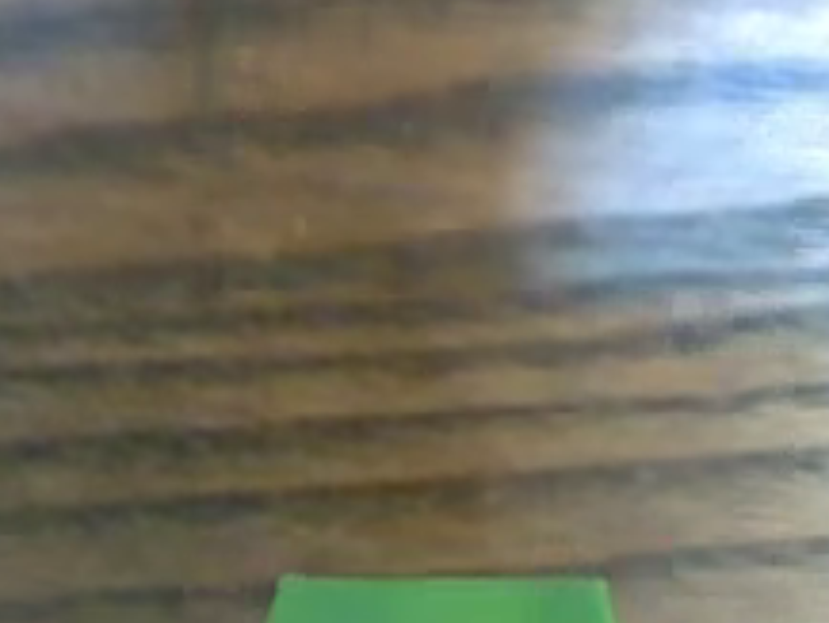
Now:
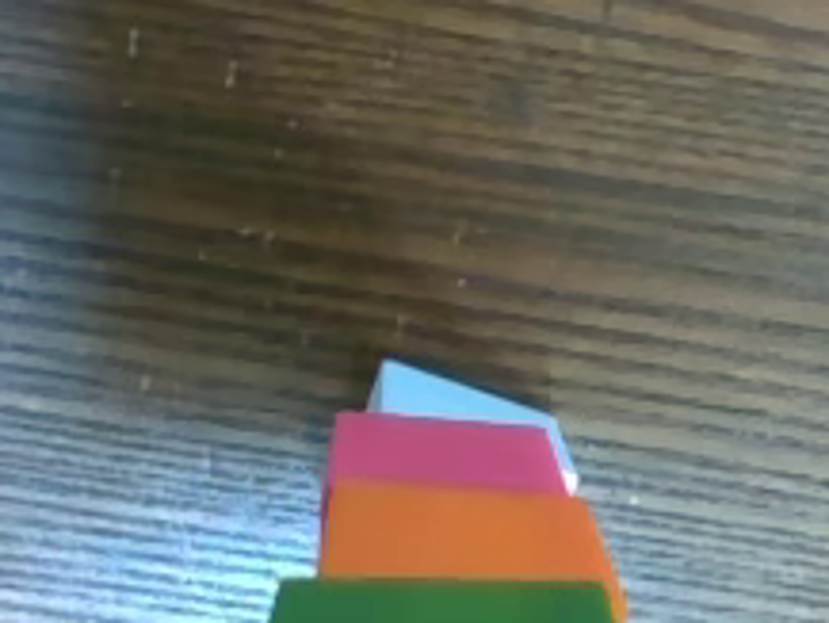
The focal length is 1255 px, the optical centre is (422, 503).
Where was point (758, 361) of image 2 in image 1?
out of view
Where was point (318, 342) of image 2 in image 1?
out of view
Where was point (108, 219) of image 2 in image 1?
out of view
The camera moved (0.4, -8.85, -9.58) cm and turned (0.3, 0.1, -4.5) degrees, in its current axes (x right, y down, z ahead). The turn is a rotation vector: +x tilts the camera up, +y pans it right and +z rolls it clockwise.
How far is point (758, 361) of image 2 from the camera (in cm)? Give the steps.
In image 1: out of view, so can't triangulate
Depth ≈ 17.6 cm
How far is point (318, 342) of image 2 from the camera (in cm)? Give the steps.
In image 1: out of view, so can't triangulate
Depth ≈ 17.4 cm
